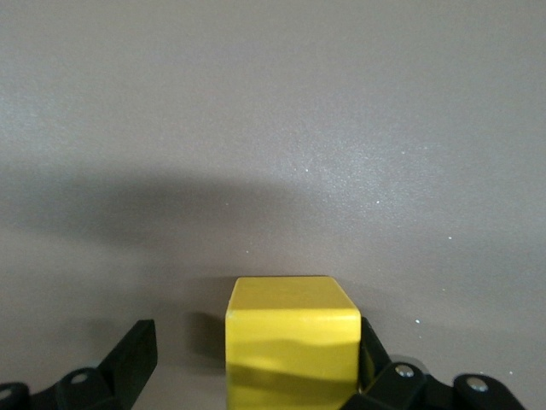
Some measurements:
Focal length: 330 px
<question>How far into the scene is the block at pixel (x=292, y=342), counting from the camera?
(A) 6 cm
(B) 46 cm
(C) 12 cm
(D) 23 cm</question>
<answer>C</answer>
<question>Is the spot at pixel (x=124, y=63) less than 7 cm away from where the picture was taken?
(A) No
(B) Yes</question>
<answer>A</answer>
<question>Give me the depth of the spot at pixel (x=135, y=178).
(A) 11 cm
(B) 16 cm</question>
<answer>B</answer>
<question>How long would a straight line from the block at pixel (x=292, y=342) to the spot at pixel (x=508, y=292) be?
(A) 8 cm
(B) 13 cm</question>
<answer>B</answer>
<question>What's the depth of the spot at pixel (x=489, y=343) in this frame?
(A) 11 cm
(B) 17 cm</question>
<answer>B</answer>
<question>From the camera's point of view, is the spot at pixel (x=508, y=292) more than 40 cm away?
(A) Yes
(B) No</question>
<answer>B</answer>
